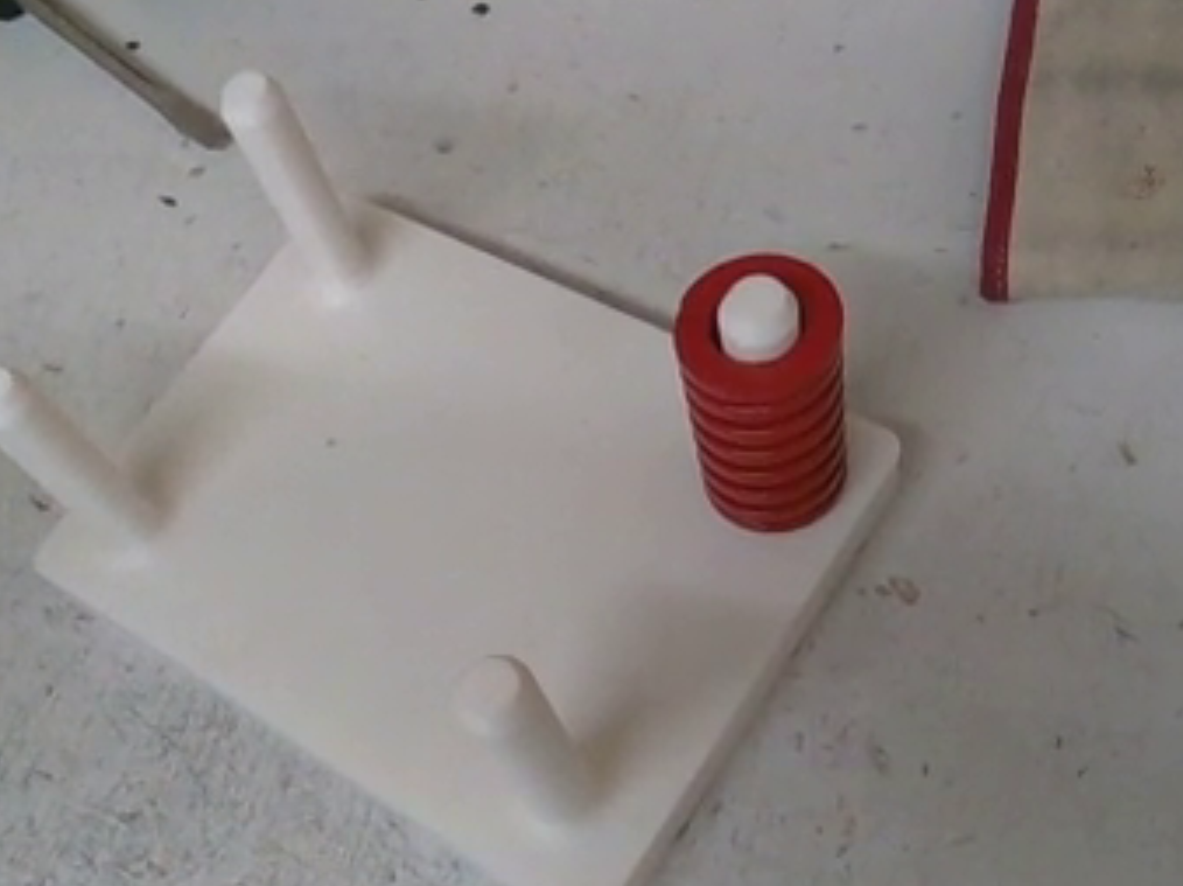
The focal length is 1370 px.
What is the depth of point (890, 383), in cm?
30.2
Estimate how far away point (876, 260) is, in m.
0.316
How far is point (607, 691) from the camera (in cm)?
27.1
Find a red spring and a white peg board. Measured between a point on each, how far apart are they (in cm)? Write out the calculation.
Red spring: at (761, 397), depth ≈ 23.5 cm
White peg board: at (404, 513), depth ≈ 29.7 cm
Difference across the image ≈ 6.9 cm
Depth difference = 29.7 - 23.5 = 6.2 cm
Distance = sqrt(difference across the image^2 + depth difference^2) = sqrt(6.9^2 + 6.2^2) = 9.3 cm
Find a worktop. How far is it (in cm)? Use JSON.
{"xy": [1174, 779], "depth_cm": 25.5}
